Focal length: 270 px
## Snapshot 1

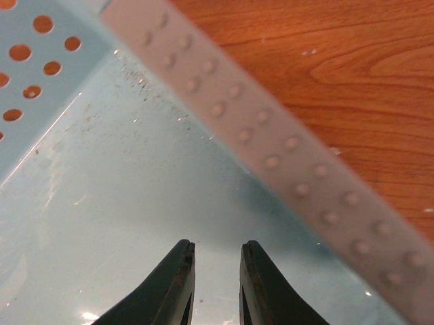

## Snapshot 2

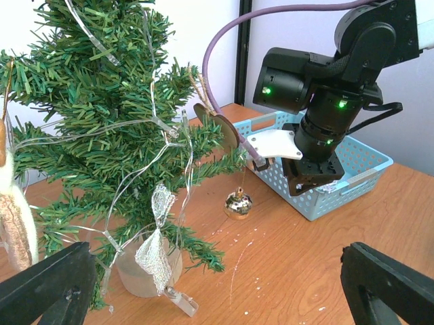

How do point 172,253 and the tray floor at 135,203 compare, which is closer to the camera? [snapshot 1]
Point 172,253.
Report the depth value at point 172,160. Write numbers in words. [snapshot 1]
Thirteen centimetres.
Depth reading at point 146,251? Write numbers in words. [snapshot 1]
Fourteen centimetres.
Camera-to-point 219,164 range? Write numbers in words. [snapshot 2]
Thirty-one centimetres.
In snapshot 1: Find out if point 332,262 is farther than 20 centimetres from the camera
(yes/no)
No.
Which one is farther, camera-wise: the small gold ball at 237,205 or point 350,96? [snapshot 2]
The small gold ball at 237,205.
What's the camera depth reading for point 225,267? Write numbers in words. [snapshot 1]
Thirteen centimetres.
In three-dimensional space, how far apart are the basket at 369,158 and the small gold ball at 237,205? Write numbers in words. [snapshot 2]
Thirty-eight centimetres.
